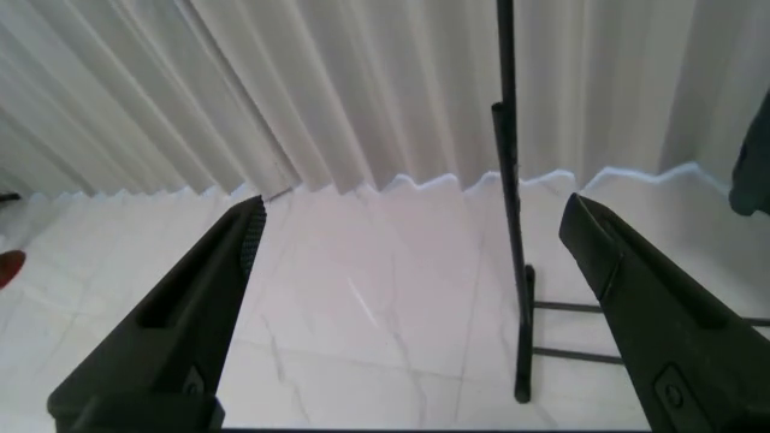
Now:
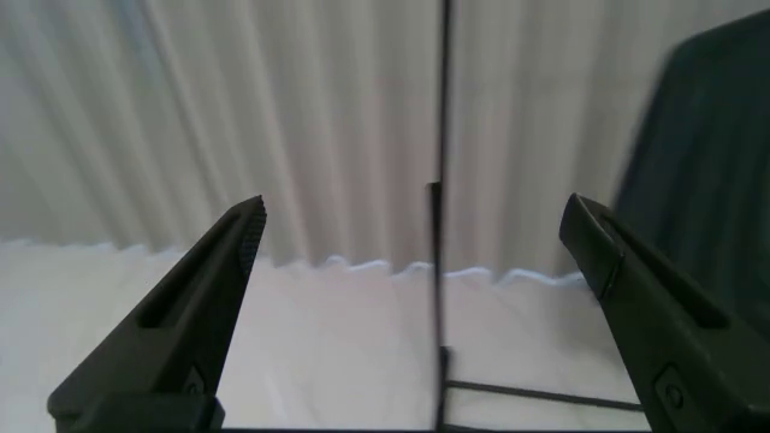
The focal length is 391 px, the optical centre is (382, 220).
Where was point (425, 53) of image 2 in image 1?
out of view
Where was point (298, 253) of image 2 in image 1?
[362, 177]
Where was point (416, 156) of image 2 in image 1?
[478, 54]
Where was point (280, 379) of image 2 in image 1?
[362, 308]
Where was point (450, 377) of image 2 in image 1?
[535, 297]
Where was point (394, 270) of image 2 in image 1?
[464, 185]
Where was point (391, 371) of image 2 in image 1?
[471, 293]
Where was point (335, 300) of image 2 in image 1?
[405, 223]
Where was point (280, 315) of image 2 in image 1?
[354, 244]
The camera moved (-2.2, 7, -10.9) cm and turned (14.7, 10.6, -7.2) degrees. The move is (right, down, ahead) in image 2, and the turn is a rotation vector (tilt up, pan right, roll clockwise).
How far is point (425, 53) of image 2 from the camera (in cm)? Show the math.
Match in image 1: out of view, so can't triangulate
Depth: about 119.7 cm
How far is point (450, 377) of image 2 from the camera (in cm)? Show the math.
Match in image 1: (535, 297)
Lens distortion: small
Without the rotation = (535, 297) rotated by (-14.7, -10.6, 7.2) degrees = (449, 417)
Shift in y = 417 - 377 = 40 px
Pixels from centre = 417 - 220 = 197 px
Depth = (focal length * move down - pixels from centre * move ahead) / shift = (391 * 7 - 197 * (-10.9)) / 40 = (2737 - (-2147.3)) / 40 = 4884.3 / 40 = 122.1 cm
